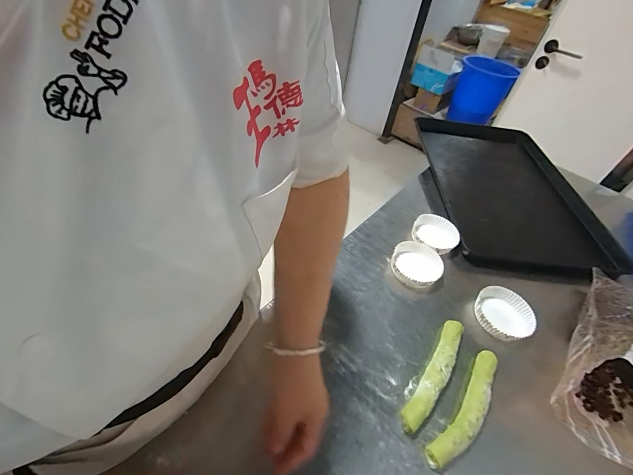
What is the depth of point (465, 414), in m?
0.43
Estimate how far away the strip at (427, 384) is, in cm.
47.6
